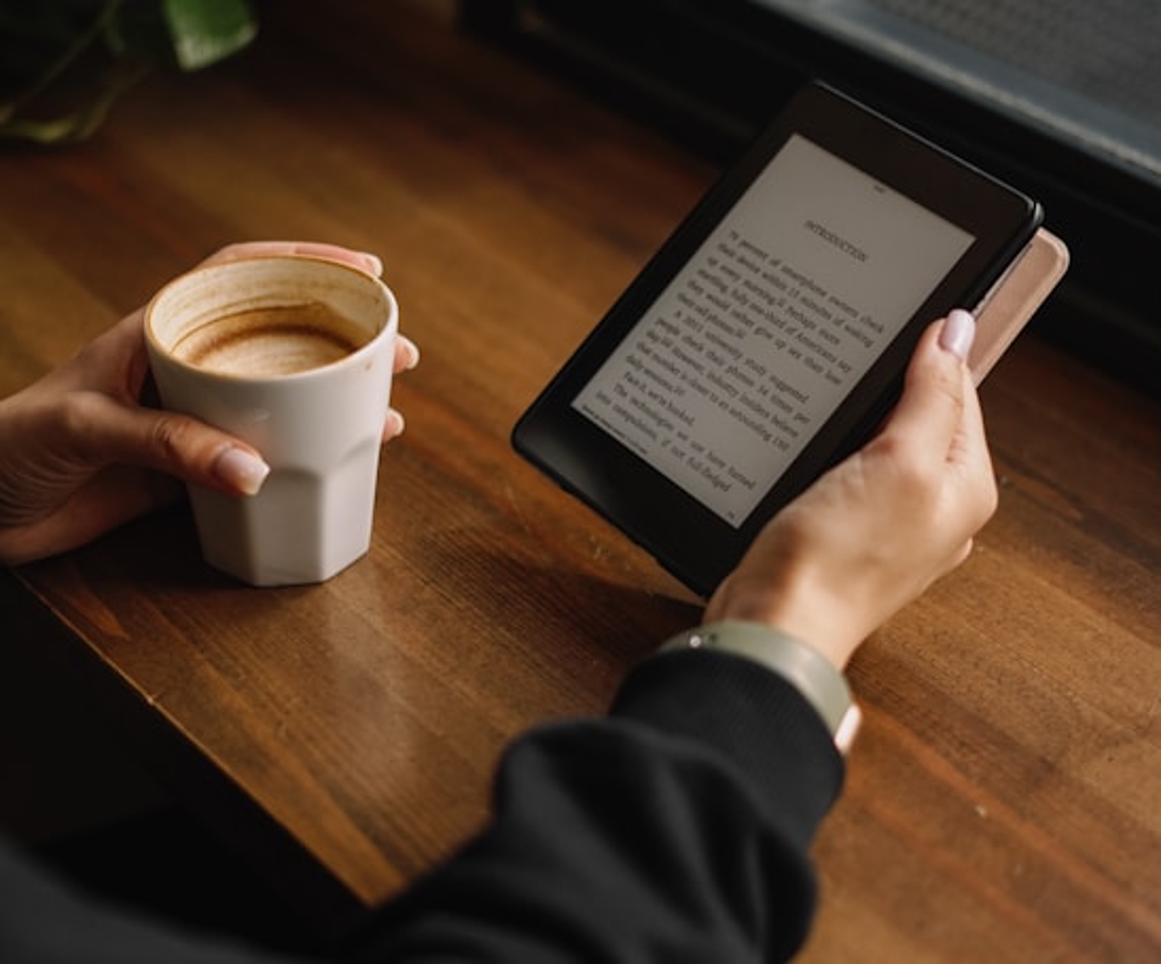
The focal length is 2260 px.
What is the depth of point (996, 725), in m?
0.771
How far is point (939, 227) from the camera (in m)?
0.767
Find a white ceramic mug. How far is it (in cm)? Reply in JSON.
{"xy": [280, 407], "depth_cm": 72.5}
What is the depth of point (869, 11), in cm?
104.5
